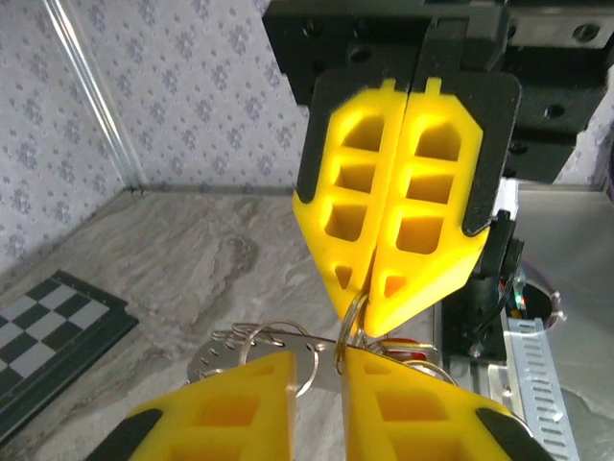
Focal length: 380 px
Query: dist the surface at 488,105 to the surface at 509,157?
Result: I'd say 53 mm.
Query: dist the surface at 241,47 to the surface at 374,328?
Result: I'd say 725 mm.
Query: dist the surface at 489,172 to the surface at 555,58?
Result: I'd say 53 mm.
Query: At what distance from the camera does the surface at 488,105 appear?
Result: Somewhere near 91 mm.
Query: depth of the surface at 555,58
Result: Looks like 111 mm.
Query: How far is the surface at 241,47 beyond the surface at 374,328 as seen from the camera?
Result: 607 mm.
